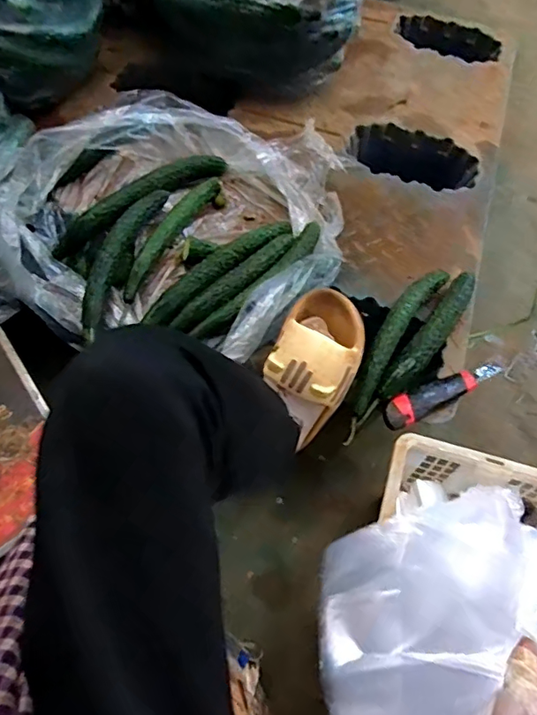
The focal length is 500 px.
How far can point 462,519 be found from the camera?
21.30 inches

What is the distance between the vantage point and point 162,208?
821 millimetres

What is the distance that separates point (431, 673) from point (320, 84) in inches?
38.33

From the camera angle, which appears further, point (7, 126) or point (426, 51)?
point (426, 51)

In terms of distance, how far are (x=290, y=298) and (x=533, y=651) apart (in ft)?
1.56

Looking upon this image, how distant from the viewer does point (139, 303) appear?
753mm

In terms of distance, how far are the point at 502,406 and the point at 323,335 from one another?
1.330 feet

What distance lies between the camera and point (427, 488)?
618mm

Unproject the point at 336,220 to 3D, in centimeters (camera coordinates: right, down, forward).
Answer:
(9.8, -19.7, 72.1)

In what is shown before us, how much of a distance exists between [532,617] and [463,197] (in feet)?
2.17

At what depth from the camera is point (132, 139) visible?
2.657ft

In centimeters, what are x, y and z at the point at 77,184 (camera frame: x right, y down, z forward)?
(-33.0, -29.8, 86.8)

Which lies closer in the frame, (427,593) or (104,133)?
(427,593)

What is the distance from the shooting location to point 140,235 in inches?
31.40

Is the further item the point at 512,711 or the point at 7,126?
the point at 7,126

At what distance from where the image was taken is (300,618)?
67.1 cm

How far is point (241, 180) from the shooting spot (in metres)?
0.90

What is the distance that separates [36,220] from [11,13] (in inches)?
12.56

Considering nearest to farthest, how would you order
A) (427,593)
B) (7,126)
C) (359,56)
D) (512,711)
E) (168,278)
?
(512,711), (427,593), (168,278), (7,126), (359,56)

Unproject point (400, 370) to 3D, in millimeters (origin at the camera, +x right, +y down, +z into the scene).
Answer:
(175, 17, 667)

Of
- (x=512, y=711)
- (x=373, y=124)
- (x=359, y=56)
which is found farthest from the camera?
(x=359, y=56)

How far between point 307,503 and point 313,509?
0.041 ft

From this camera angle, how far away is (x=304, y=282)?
2.374 ft
